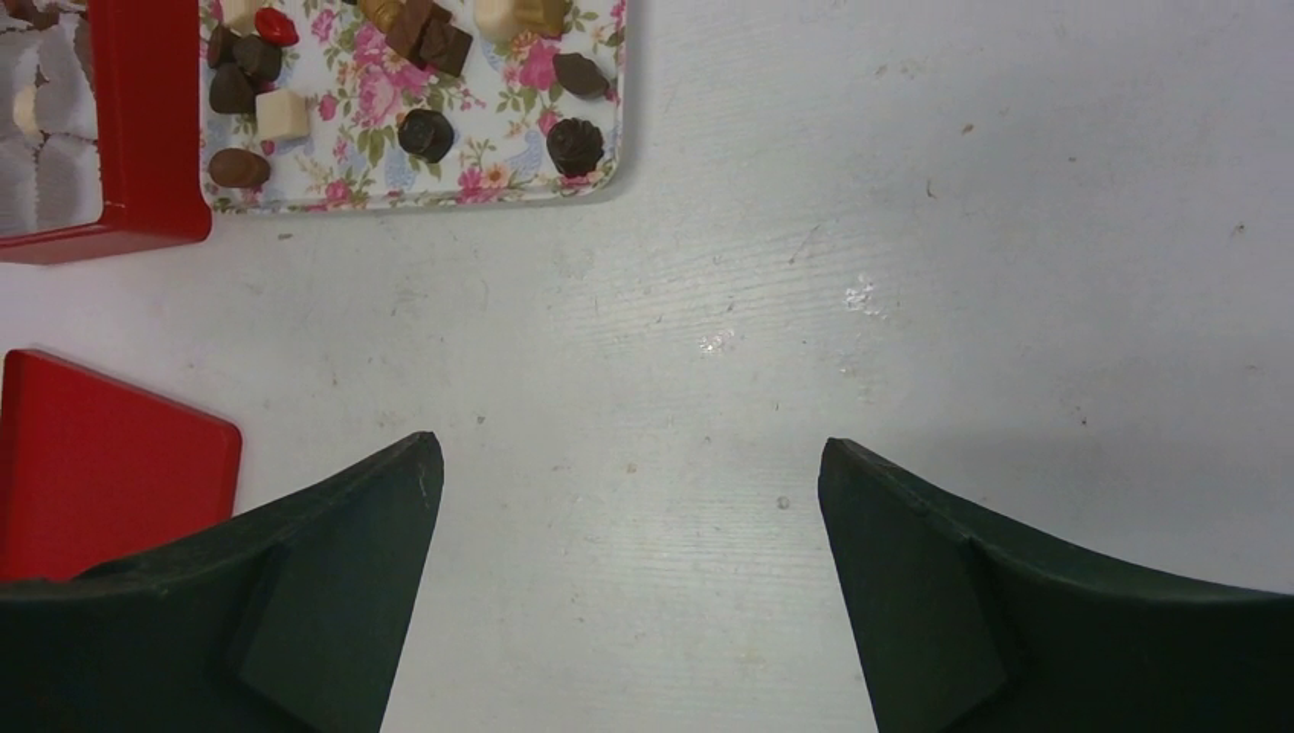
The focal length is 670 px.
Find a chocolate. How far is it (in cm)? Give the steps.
Location: (424, 133)
Opposite edges: (402, 122), (451, 146)
Size in the image = √((451 - 402)² + (146 - 122)²) = 55 px
Real size ≈ 2.9 cm
Distance from the camera = focal length · real size / size in the image = 670 · 2.9 / 55 = 35.3 cm
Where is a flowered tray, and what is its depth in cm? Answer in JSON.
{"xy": [344, 168], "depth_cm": 39.9}
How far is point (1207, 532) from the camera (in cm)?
25.6
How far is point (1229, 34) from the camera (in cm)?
24.9
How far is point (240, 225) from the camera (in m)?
0.438
